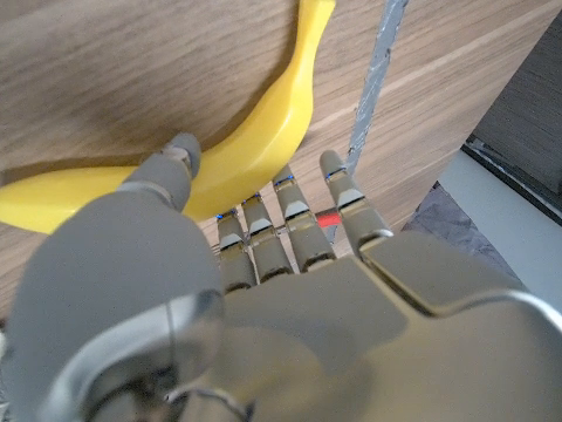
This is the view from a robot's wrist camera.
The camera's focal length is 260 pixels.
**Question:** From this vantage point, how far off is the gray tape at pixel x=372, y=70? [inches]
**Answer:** 7.5 in.

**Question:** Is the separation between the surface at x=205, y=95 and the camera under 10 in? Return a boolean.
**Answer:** True

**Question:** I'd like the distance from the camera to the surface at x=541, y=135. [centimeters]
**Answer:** 136.1 cm.

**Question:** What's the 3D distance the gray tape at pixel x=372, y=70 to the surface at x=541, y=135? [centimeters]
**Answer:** 162.3 cm.

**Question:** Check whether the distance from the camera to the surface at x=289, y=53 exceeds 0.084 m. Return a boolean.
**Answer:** True

